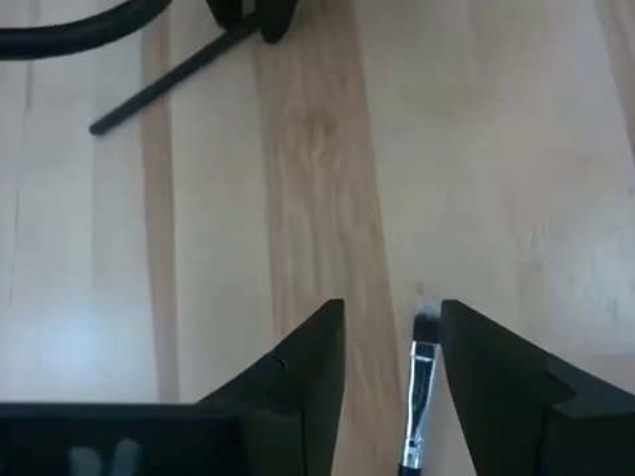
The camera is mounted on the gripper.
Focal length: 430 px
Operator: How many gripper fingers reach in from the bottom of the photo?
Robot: Two.
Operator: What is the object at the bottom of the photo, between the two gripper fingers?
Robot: It looks like a small brush with dark bristles.
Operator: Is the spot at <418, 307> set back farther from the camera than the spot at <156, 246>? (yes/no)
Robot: No.
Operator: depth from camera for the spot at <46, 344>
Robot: 19.3 centimeters.
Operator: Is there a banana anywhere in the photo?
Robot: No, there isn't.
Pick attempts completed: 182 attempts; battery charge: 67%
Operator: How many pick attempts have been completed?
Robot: 182 attempts have been completed.
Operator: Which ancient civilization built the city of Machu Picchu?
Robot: The Inca.
